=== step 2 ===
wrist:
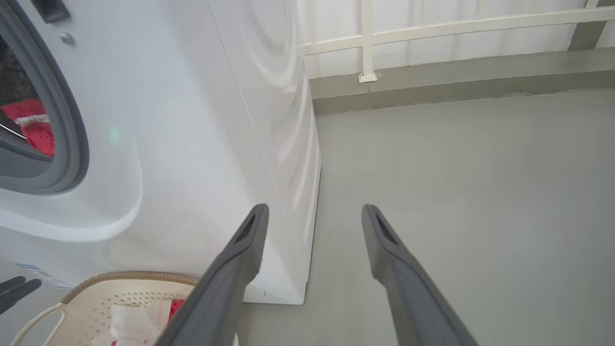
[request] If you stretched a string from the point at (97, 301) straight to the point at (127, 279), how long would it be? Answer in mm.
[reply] 85mm
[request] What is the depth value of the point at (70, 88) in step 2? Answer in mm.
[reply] 191mm
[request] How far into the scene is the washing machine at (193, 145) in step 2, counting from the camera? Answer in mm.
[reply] 192mm
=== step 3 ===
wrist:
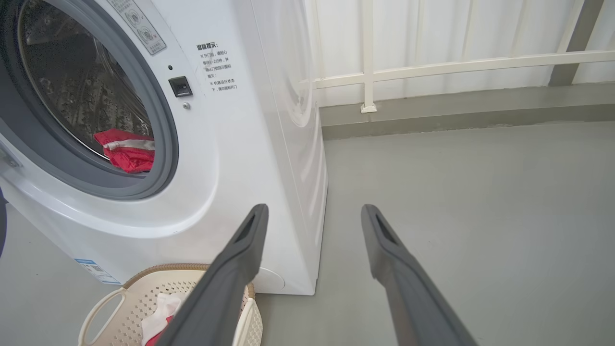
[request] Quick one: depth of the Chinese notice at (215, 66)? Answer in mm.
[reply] 239mm
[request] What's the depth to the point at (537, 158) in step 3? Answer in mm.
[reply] 716mm
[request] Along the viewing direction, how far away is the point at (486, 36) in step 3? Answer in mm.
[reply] 893mm
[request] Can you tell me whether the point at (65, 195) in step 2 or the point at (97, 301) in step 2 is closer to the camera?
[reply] The point at (65, 195) in step 2
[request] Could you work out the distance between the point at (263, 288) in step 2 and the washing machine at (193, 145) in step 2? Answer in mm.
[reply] 261mm
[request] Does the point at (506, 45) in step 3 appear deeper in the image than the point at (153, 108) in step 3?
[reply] Yep
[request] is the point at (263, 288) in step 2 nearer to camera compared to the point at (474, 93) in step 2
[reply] Yep
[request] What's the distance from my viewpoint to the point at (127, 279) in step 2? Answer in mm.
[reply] 364mm
